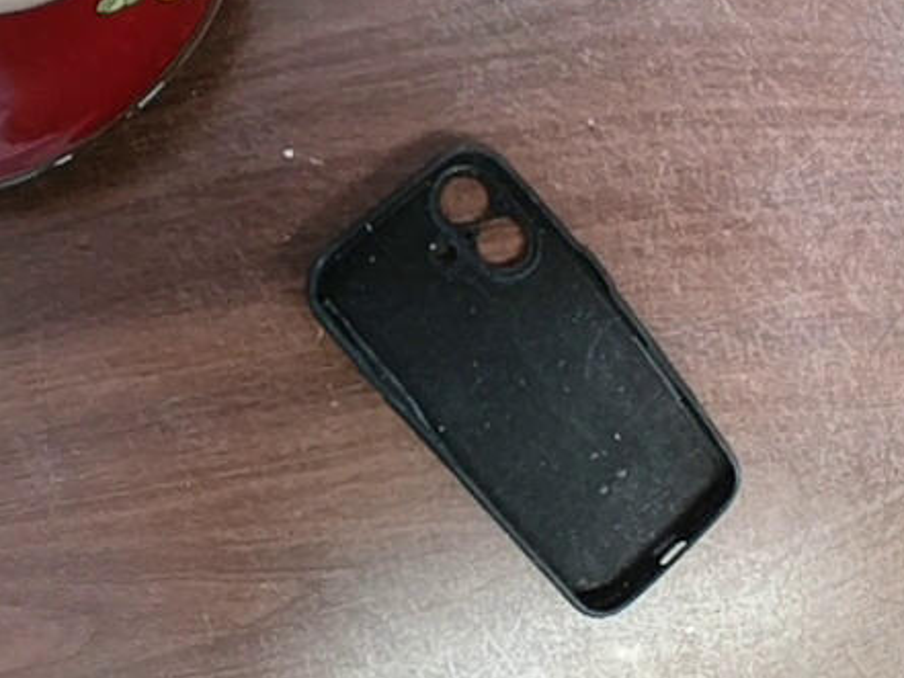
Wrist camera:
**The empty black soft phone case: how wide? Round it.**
~8 centimeters

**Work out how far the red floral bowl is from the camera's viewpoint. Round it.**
~18 centimeters

